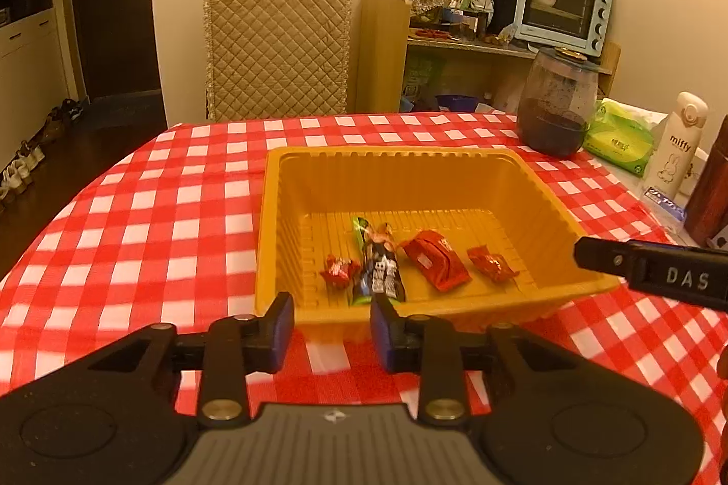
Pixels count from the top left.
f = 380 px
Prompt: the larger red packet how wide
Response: Looks like 1.3 inches.

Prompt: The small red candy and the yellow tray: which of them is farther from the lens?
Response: The small red candy, it's more distant.

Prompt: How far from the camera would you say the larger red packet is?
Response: About 12.4 inches.

